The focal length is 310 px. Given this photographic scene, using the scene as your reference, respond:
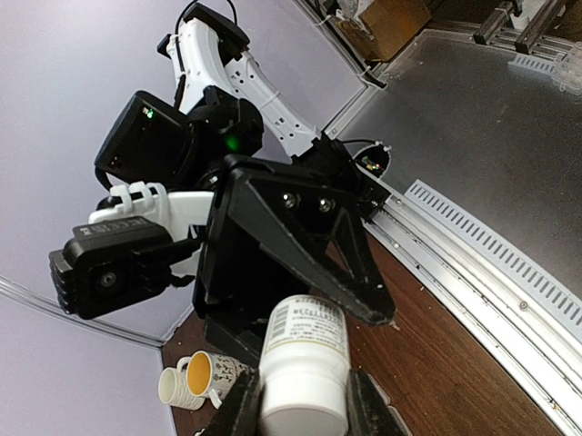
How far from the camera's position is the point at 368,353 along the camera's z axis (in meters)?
0.43

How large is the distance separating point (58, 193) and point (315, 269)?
0.73 m

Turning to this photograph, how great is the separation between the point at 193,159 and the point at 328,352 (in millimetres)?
158

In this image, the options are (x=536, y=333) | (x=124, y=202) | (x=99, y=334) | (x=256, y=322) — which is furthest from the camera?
(x=99, y=334)

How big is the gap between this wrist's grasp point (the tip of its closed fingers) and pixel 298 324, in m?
0.02

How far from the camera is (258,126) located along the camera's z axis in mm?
260

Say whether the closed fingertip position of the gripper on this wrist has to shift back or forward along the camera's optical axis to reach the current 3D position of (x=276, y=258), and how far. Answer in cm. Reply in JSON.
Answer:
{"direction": "forward", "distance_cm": 3.0}

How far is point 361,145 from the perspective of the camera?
64.9 cm

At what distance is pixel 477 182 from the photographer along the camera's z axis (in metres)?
0.43

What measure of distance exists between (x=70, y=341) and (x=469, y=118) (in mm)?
1103

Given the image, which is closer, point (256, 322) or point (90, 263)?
point (90, 263)

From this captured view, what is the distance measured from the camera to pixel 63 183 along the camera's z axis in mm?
555

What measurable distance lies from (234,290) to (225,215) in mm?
44

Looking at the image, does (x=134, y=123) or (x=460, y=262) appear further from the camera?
(x=460, y=262)

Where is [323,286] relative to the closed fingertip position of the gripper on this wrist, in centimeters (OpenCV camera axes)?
(0.8, -3.1, 1.7)

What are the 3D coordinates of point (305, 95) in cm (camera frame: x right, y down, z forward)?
(1.4, -31.9, 69.7)

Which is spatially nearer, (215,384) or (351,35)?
(215,384)

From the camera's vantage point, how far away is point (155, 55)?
511 millimetres

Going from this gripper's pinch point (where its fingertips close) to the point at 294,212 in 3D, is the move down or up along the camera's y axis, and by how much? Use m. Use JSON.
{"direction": "up", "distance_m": 0.060}

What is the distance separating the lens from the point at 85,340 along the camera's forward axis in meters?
0.70

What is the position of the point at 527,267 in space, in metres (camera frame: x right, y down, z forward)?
(0.304, 0.054, 0.328)

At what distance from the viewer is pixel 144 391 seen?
714mm

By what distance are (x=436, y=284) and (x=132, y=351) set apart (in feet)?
2.87

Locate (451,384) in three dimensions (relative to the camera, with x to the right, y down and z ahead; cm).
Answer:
(20.0, 20.7, 33.3)

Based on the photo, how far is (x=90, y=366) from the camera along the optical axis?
64.5 cm

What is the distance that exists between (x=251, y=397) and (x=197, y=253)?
0.09 m

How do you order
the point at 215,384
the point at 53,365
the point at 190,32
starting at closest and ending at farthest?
the point at 190,32
the point at 215,384
the point at 53,365
